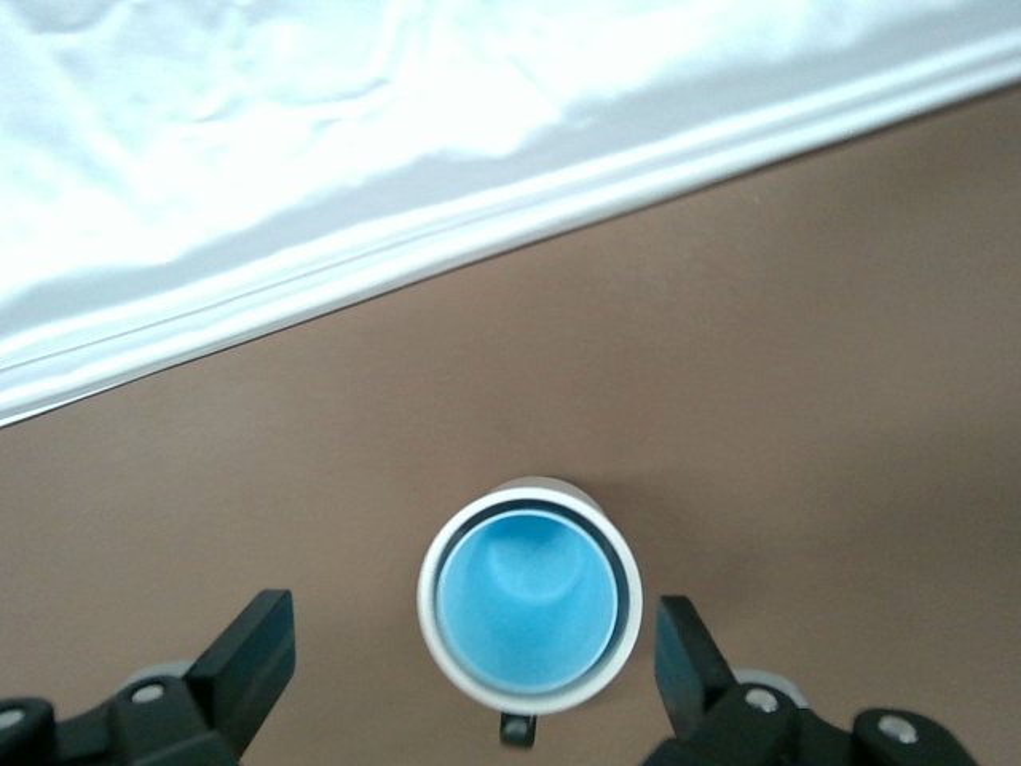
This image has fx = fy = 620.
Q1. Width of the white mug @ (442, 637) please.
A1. About 95 mm, judging by the image.

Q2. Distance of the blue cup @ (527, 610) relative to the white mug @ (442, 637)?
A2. About 74 mm apart.

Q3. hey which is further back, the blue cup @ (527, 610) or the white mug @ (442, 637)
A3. I'd go with the blue cup.

